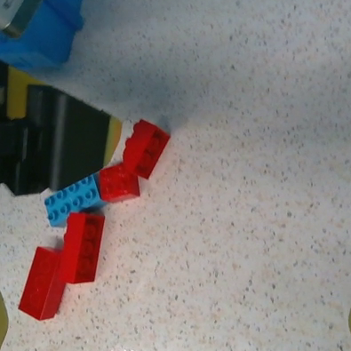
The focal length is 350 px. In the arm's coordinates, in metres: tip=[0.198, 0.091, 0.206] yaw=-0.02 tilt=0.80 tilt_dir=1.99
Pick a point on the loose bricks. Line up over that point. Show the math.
Loose bricks: at (83, 243)
Where the gripper would land: (278, 279)
Offset right in the picture ≈ -0.167 m
Offset up in the picture ≈ 0.031 m
Picture right, in the arm's axes = (cos(yaw), sin(yaw)) = (cos(-0.02), sin(-0.02)) = (1.000, -0.020)
Picture up, in the arm's axes = (-sin(yaw), cos(yaw)) = (0.020, 1.000)
Move = offset right × picture right + offset up × picture up = -0.167 × (1.000, -0.020) + 0.031 × (0.020, 1.000) = (-0.166, 0.034) m
New position = tip + move = (0.198, 0.091) + (-0.166, 0.034) = (0.032, 0.125) m
Length of the move = √((-0.166)² + 0.034²) = 0.169 m
Lined up already (within 0.02 m)? 0.169 ≥ 0.02, so no
